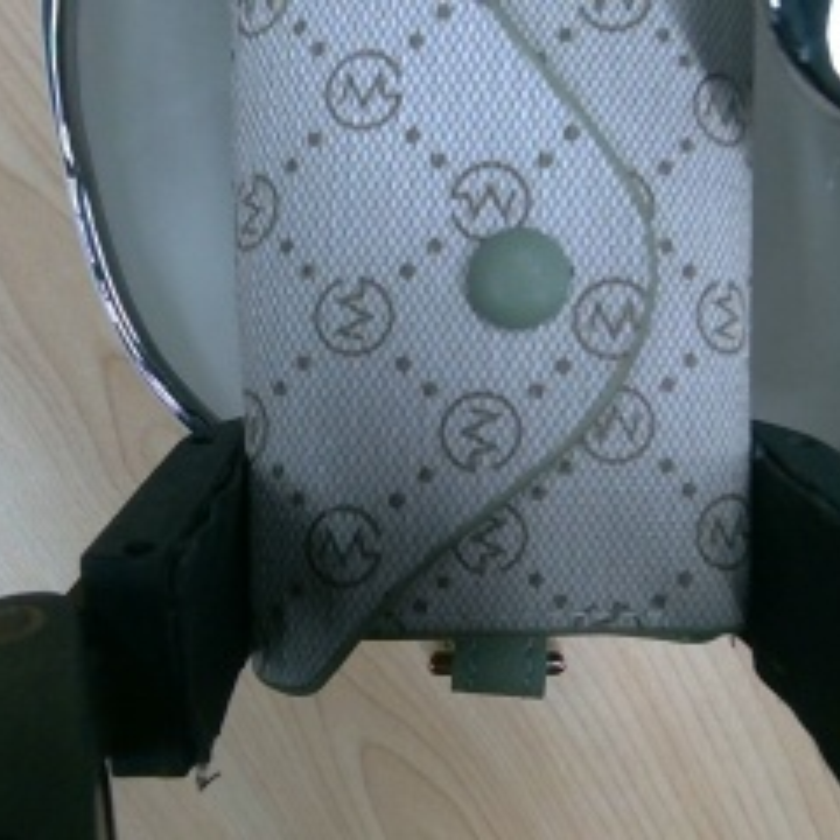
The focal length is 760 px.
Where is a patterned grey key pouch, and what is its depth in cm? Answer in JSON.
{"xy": [495, 166], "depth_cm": 7.8}
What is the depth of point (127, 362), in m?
0.181
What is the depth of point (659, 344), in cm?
8.0
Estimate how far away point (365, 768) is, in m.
0.214
